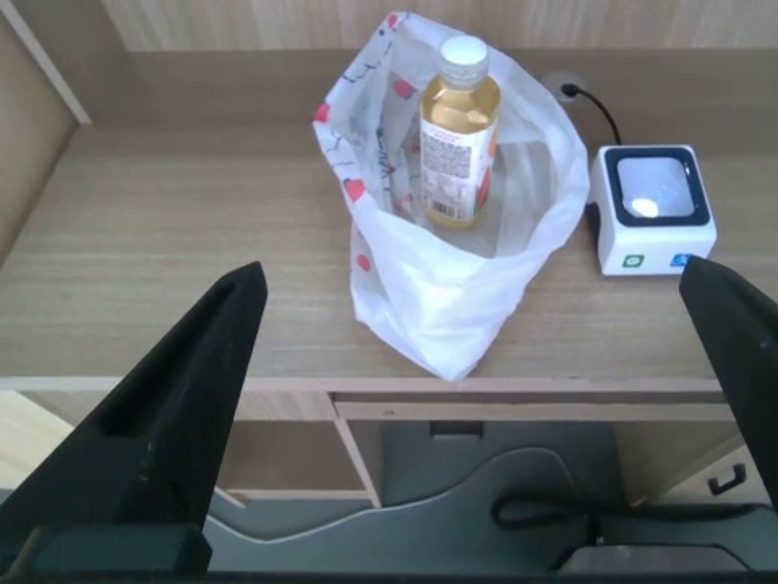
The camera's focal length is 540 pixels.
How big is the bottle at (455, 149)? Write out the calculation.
Physical size ≈ 17.4 cm
Endpoints: (448, 225), (466, 36)
Apparent size = √((466 − 448)² + (225 − 36)²) = 190 px
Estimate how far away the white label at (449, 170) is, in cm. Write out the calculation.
Physical size ≈ 6.2 cm
Endpoints: (422, 168), (490, 173)
Apparent size = √((490 − 422)² + (173 − 168)²) = 68 px
Depth = focal length × physical size / apparent size = 540 × 6.2 / 68 = 49.2 cm
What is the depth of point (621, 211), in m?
0.477
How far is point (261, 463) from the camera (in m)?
1.004
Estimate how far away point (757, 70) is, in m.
0.686
